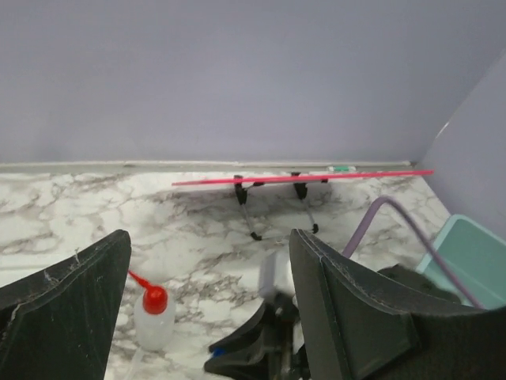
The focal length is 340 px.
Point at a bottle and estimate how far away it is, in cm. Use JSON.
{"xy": [154, 305], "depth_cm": 44.7}
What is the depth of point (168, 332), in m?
0.513
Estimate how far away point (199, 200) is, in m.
0.761
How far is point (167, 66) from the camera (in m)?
0.652
